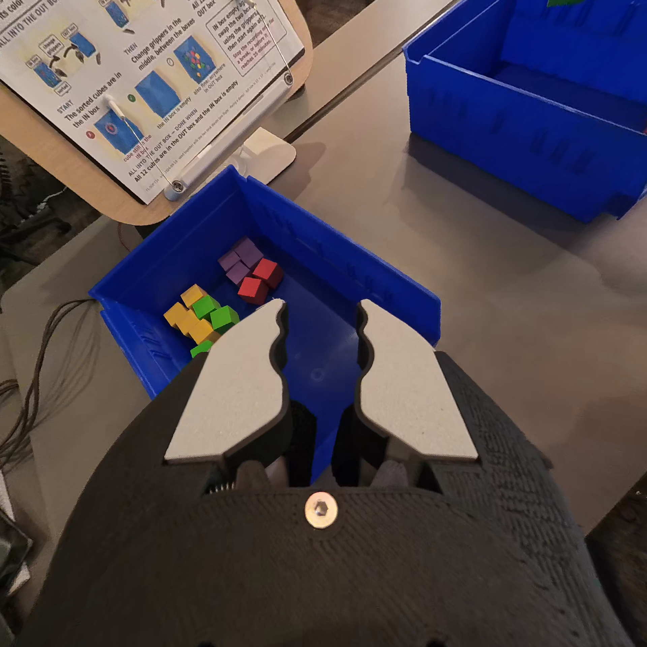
Answer this for the image: the surface at (x=319, y=267) closer to the camera than the surface at (x=35, y=218)? (Y/N)
Answer:
Y
farther from camera: the surface at (x=446, y=552) or the surface at (x=201, y=306)?
Answer:
The surface at (x=201, y=306)
The surface at (x=540, y=167) and the surface at (x=319, y=267): distance?
Answer:
25.9 cm
need distance the surface at (x=628, y=237) to the surface at (x=35, y=218)
Answer:
267.4 cm
